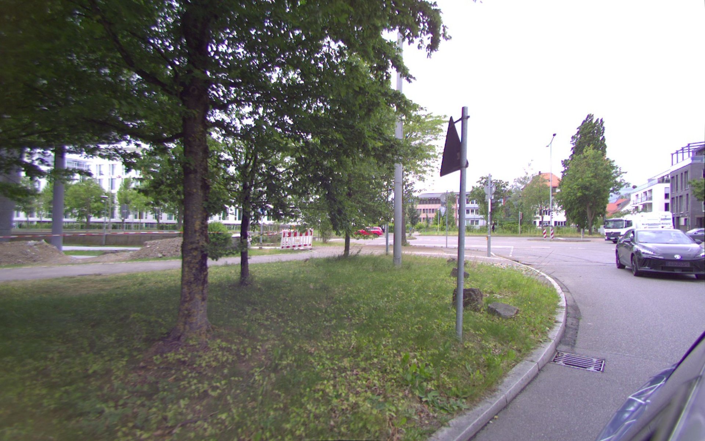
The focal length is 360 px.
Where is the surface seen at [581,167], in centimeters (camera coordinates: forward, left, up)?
(5513, -3537, 704)

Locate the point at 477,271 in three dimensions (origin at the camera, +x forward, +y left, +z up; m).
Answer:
(10.10, -3.60, -1.47)

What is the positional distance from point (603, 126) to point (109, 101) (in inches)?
2647

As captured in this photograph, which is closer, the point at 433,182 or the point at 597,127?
the point at 433,182

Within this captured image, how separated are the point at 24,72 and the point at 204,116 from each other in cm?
161

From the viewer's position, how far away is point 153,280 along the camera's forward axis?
8964 mm

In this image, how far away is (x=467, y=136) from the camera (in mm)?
4562

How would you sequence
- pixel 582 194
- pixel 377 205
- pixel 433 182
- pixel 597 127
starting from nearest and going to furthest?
pixel 377 205 < pixel 433 182 < pixel 582 194 < pixel 597 127

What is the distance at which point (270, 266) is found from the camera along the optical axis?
11594 mm

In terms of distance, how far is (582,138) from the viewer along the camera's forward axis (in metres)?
55.5

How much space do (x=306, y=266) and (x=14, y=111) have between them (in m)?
8.52

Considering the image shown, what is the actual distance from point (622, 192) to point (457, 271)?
52.8m

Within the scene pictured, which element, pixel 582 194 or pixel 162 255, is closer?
pixel 162 255

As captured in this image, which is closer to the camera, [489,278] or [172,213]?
[489,278]

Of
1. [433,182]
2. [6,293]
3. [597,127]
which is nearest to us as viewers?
[6,293]

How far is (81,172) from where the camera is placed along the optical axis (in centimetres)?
792

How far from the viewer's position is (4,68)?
2.86 m

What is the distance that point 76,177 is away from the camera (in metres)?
8.52

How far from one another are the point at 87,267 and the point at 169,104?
11154mm

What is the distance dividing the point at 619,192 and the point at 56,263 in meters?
59.1

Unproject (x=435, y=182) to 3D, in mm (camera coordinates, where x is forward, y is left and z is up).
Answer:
(25648, -6169, 2275)

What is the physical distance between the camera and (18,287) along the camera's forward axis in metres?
8.35

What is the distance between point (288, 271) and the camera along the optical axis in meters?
10.2
